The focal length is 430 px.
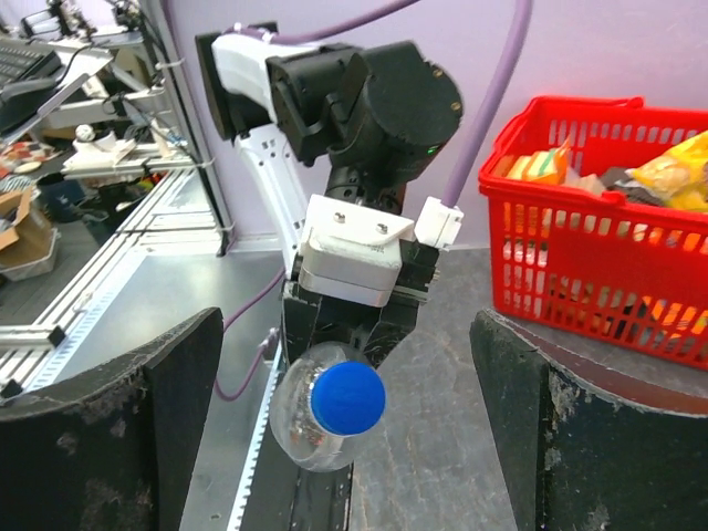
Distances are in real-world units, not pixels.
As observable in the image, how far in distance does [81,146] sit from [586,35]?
1.294m

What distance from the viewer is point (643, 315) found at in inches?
21.03

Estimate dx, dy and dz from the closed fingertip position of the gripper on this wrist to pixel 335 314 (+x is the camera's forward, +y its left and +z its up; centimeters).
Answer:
(11.6, 0.8, -1.2)

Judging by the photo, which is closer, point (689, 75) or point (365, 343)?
point (365, 343)

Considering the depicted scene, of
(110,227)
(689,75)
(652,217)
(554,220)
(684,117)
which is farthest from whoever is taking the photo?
(110,227)

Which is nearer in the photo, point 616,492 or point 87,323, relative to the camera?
point 616,492

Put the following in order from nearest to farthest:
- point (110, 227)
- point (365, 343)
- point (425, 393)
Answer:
point (365, 343) < point (425, 393) < point (110, 227)

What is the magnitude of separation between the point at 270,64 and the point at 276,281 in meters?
0.496

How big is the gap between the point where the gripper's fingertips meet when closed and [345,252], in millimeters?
41

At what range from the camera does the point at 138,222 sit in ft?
3.336

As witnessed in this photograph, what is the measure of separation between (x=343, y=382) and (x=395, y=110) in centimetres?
13.9

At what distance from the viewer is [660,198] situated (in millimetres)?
603

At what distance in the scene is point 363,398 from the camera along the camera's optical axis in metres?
0.178

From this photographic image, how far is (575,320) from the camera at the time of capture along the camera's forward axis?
59.0 centimetres

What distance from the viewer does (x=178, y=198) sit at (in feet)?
3.588

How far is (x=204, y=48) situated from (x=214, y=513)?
19.87 inches

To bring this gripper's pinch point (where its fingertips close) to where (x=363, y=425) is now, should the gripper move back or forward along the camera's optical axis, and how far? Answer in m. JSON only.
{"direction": "forward", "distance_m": 0.028}

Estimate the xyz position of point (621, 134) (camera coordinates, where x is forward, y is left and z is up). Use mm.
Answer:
(668, -419, 206)

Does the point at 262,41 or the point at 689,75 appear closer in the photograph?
the point at 262,41

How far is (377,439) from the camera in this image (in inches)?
20.59

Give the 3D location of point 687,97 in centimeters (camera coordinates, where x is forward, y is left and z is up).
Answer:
(67.5, -52.8, 26.6)

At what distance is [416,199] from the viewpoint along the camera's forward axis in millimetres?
831

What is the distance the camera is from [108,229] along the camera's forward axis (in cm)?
206.1

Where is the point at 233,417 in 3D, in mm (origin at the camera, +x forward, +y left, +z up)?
(569, 156, -198)

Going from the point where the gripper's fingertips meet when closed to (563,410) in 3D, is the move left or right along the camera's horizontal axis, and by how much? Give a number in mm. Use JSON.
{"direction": "right", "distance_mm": 44}

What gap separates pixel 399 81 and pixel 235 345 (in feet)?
1.755

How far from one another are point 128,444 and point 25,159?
14.854 ft
